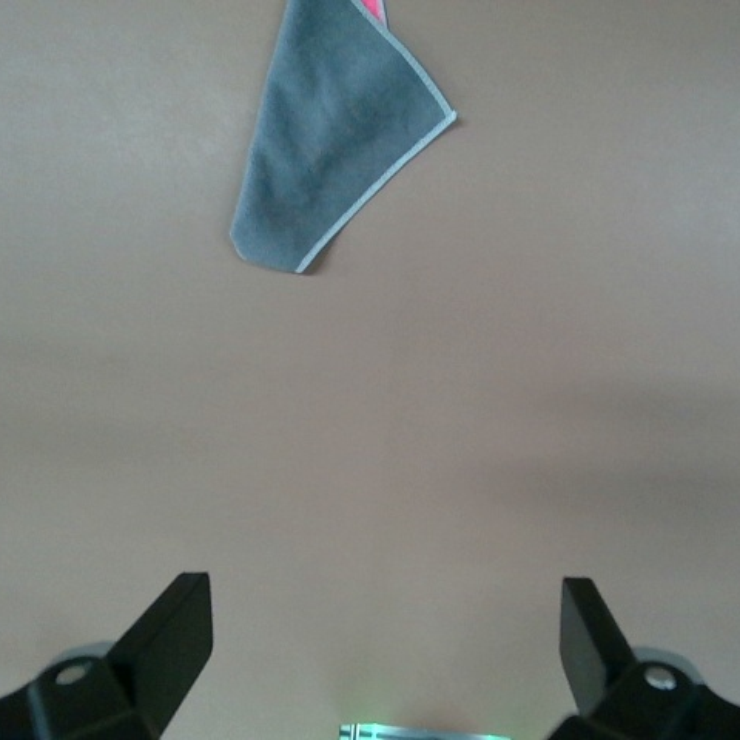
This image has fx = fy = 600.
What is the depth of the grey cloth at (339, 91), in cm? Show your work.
Physical span: about 18.6 cm
Endpoints: (241, 192), (393, 37)
Span in the image = sqrt((393 - 241)^2 + (192 - 37)^2) = 217 px
Depth = focal length * physical span / span in the image = 600 * 18.6 / 217 = 51.4 cm
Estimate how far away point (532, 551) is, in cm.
60.7
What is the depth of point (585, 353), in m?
0.563
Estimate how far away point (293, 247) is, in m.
0.541
